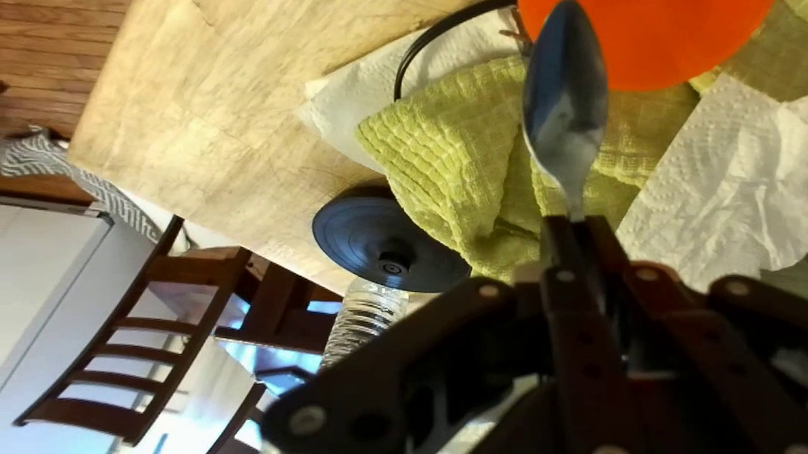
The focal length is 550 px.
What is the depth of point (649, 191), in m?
0.265
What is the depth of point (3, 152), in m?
2.102
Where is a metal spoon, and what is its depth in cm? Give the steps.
Location: (567, 86)
Opposite edges: (523, 110), (606, 110)
Apparent size = 606 - 523 = 83 px
Physical size ≈ 2.4 cm
Depth = focal length × physical size / apparent size = 550 × 2.4 / 83 = 15.9 cm
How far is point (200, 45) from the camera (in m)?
0.339
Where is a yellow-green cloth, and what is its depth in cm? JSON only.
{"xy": [441, 138], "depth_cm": 30.0}
